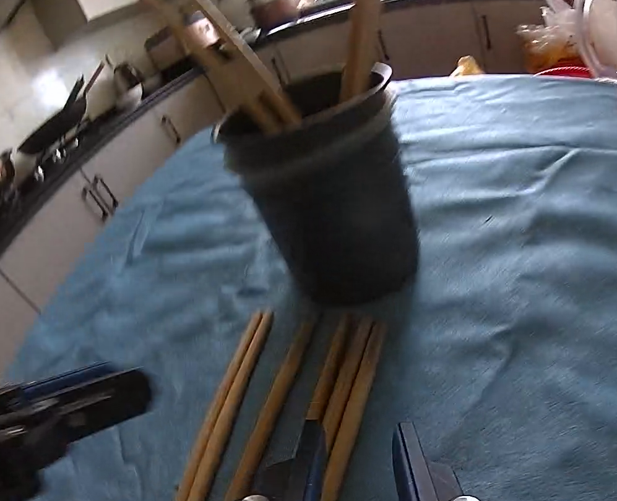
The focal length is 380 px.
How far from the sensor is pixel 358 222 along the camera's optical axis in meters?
0.164

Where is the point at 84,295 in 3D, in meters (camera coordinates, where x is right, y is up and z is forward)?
(-0.230, -0.033, 0.339)

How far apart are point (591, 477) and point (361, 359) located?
0.367ft

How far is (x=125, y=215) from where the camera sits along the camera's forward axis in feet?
1.491

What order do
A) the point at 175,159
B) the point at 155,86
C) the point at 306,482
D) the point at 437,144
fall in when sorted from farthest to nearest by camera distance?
the point at 155,86, the point at 175,159, the point at 437,144, the point at 306,482

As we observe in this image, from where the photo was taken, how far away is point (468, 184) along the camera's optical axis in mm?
240

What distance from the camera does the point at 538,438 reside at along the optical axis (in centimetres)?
10.9

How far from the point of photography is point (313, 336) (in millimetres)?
189

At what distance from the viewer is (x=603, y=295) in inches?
5.56

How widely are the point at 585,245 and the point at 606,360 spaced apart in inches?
2.88

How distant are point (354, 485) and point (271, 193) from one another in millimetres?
121

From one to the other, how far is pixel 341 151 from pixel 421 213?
11.0 cm

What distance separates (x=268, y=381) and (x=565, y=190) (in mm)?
216

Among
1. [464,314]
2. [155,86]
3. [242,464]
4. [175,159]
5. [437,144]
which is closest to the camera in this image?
[242,464]

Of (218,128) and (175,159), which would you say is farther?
(175,159)

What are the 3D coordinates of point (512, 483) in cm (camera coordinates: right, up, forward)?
(7.1, -8.0, 10.0)

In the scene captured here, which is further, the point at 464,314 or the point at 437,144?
the point at 437,144

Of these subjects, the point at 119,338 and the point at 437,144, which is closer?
the point at 119,338

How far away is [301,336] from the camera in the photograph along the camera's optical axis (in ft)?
0.622

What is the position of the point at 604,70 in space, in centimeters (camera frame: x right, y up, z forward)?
(28.5, 21.0, 27.2)

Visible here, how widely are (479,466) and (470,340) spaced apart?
5.8cm

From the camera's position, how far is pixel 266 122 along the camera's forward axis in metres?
0.184

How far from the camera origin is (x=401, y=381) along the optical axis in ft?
0.497
